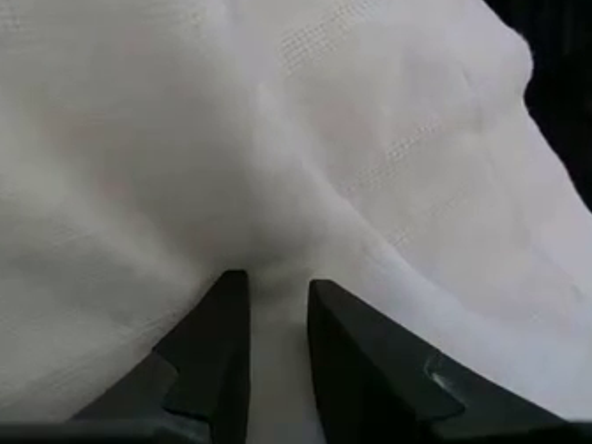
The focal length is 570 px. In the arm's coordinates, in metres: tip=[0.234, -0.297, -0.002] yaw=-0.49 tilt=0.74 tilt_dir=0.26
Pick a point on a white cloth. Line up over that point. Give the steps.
White cloth: pixel (260, 246)
Spot straight below the gripper: (275, 309)
Offset right in the picture ≈ -0.003 m
Offset up in the picture ≈ 0.012 m
Picture right, in the arm's axes = (cos(yaw), sin(yaw)) = (cos(-0.49), sin(-0.49)) = (0.882, -0.471)
Picture up, in the arm's axes = (-sin(yaw), cos(yaw)) = (0.471, 0.882)
Move = offset right * picture right + offset up * picture up = -0.003 * (0.882, -0.471) + 0.012 * (0.471, 0.882) = (0.003, 0.012) m
Goal = tip + move = (0.234, -0.297) + (0.003, 0.012) = (0.237, -0.285) m
Length of the move = sqrt(0.003^2 + 0.012^2) = 0.012 m
Lined up before the move (within 0.02 m)? 0.012 < 0.02, so yes
